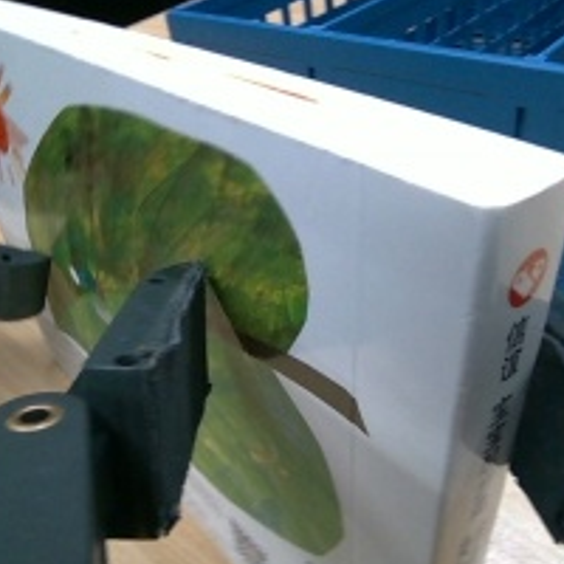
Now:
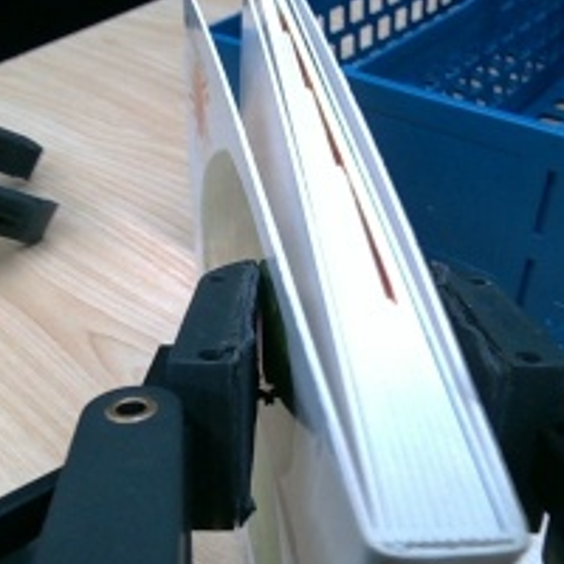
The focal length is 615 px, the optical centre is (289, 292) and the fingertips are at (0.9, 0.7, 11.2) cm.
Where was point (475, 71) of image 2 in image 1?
[457, 41]
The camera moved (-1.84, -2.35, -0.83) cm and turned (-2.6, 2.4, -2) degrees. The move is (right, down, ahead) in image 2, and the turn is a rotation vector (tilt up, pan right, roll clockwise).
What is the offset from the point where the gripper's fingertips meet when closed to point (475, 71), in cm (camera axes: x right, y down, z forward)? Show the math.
Match in image 1: (457, 41)
Lens distortion: small
Without the rotation = (457, 41) rotated by (2.6, -2.4, 2) degrees = (442, 16)
Shift in y = 16 − 71 = -55 px
Pixels from centre = 16 − 292 = -276 px
Depth = (focal length × move down − pixels from centre × move ahead) / shift = (615 × (-2.35) − (-276) × (-0.83)) / (-55) = (-1445.25 − 229.08) / (-55) = -1674.33 / (-55) = 30.4 cm
Right of the camera = (x − centre x) × depth / focal length = (475 − 289) × 30.4 / 615 = 9.2 cm
Down from the camera = (y − centre y) × depth / focal length = (71 − 292) × 30.4 / 615 = -10.9 cm
Offset = (right, down, depth) − fingertips = (9.2, -10.9, 30.4) − (0.9, 0.7, 11.2) = (8.3, -11.6, 19.2) cm
Between the fingers? no
